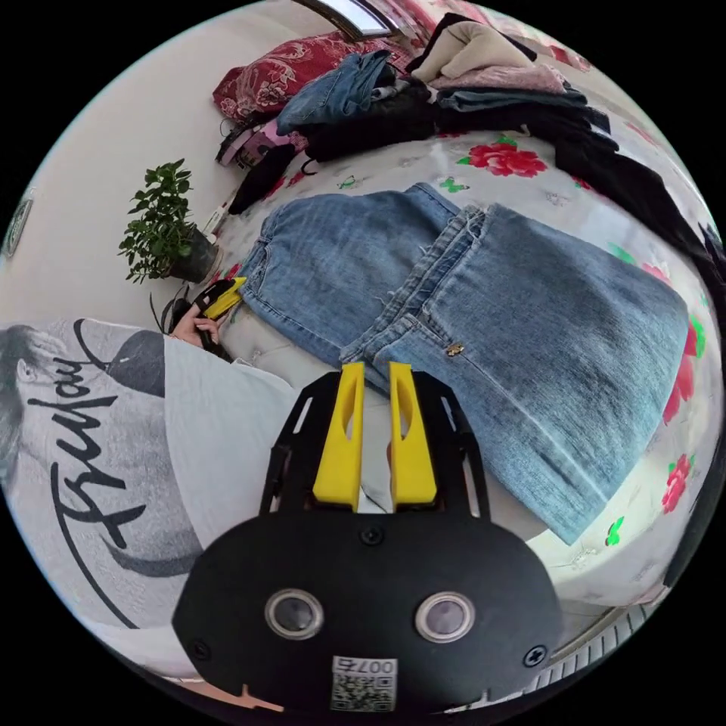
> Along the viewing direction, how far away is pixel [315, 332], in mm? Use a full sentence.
Pixel [315, 332] is at a depth of 331 millimeters.
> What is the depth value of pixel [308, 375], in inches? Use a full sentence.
From the lens, pixel [308, 375] is about 12.9 inches away.
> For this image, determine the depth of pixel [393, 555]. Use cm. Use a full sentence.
Pixel [393, 555] lies at roughly 4.0 centimeters from the camera.
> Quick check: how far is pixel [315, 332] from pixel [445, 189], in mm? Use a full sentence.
Taking depth into account, pixel [315, 332] and pixel [445, 189] are 344 millimeters apart.
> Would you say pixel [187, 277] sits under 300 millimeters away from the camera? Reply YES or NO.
NO
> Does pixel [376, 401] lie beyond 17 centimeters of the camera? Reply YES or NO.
YES
